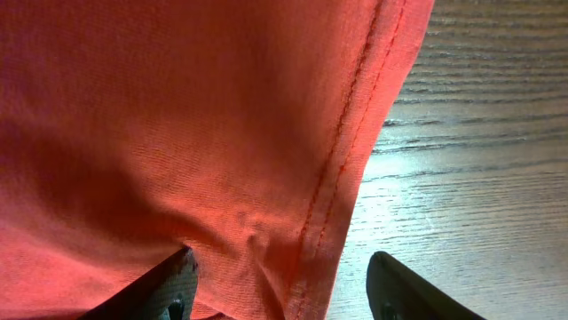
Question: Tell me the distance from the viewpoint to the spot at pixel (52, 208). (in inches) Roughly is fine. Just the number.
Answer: 3

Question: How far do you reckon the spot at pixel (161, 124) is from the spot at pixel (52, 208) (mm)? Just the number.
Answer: 44

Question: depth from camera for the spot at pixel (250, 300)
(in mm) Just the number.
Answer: 115

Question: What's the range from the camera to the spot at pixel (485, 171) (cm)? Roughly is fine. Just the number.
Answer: 10

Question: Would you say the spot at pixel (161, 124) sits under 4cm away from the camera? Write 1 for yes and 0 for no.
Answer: 0

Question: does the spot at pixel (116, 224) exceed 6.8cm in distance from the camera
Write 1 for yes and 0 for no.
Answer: 1

